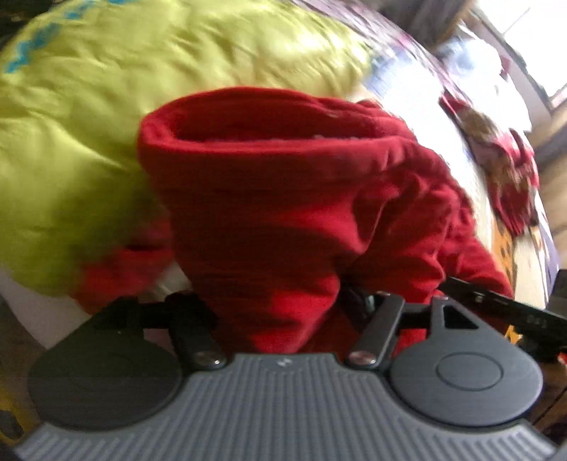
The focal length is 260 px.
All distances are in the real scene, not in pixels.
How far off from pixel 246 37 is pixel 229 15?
0.03 meters

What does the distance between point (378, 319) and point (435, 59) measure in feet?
4.76

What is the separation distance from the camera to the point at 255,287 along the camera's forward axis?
0.09 m

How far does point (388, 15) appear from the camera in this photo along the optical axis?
1.17m

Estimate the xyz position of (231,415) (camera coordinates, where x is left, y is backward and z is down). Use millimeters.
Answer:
(10, -41, 39)

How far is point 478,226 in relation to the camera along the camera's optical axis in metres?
0.40

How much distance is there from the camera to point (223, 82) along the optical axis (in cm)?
11.0

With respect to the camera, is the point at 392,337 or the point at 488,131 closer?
the point at 392,337

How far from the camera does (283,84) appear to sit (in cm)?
13.3

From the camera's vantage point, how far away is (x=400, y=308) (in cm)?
8.2

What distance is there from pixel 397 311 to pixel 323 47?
0.17 m

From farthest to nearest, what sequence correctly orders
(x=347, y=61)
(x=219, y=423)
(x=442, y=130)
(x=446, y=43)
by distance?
(x=446, y=43)
(x=442, y=130)
(x=347, y=61)
(x=219, y=423)

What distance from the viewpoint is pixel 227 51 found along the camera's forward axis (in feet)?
0.36

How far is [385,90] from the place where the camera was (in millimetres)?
442

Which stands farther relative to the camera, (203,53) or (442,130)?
(442,130)

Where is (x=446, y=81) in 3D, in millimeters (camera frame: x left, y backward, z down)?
(-700, -859, -594)

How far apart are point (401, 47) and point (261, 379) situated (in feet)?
3.58
